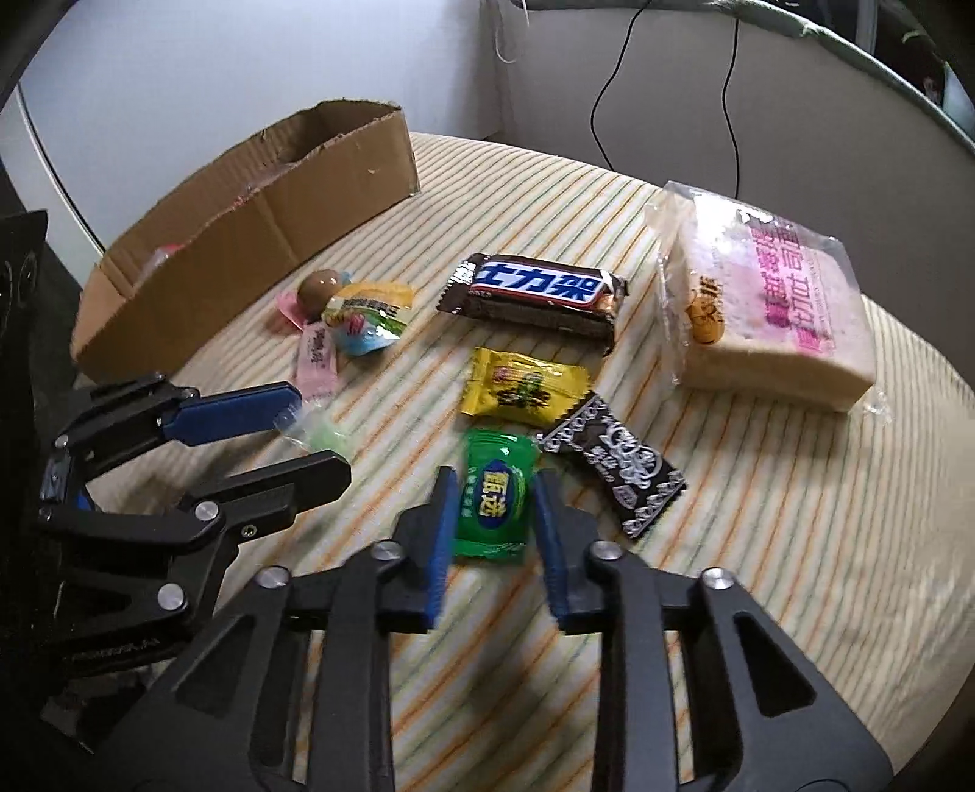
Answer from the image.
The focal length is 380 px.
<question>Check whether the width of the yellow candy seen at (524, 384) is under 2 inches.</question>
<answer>Yes</answer>
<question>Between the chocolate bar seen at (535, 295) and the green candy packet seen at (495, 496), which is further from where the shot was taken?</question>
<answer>The chocolate bar</answer>
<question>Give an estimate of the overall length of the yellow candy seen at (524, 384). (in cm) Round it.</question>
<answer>Approximately 5 centimeters</answer>
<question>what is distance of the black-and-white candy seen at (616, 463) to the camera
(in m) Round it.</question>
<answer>Approximately 0.12 meters</answer>
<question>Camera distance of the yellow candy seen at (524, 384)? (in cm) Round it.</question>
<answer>Approximately 13 centimeters</answer>
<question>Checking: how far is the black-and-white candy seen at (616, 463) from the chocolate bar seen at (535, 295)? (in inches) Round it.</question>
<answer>Approximately 3 inches</answer>
